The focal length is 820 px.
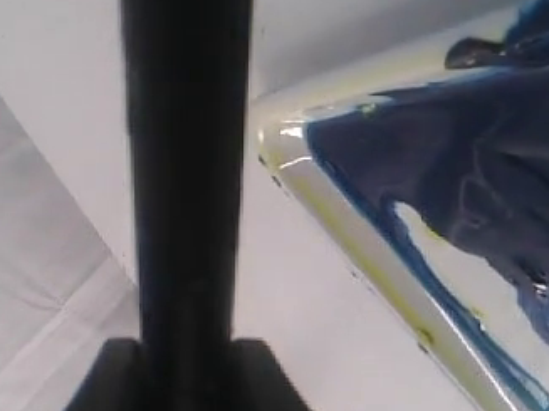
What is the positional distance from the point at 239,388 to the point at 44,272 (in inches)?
25.62

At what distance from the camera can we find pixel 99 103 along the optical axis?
0.386 meters

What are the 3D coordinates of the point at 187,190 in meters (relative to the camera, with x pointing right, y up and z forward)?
(-0.009, 0.002, 0.084)

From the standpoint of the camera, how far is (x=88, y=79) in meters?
0.371

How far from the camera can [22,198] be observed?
2.191 ft

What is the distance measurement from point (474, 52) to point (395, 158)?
0.230 ft

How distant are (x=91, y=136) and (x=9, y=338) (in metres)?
0.347

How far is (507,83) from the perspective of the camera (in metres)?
0.163

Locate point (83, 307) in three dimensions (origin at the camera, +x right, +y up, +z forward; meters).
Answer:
(-0.182, -0.098, 0.775)

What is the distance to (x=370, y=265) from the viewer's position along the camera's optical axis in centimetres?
26.2

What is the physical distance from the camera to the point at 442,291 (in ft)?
0.841

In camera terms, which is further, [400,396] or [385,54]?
[400,396]

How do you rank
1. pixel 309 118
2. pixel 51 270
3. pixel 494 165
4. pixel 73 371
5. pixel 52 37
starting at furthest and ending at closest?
pixel 73 371 → pixel 51 270 → pixel 52 37 → pixel 309 118 → pixel 494 165

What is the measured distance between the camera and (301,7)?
200 mm

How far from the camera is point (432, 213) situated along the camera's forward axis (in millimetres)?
225

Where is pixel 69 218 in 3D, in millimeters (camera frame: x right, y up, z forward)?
(-181, -12, 716)

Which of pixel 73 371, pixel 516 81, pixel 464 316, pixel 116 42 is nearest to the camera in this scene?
pixel 516 81

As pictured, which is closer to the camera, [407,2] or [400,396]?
[407,2]

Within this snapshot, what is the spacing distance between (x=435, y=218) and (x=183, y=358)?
138 millimetres

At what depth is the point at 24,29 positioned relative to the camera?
1.271 feet

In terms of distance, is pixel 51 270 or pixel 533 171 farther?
pixel 51 270

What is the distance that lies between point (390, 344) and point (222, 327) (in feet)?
0.815

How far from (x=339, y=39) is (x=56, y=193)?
0.536 metres
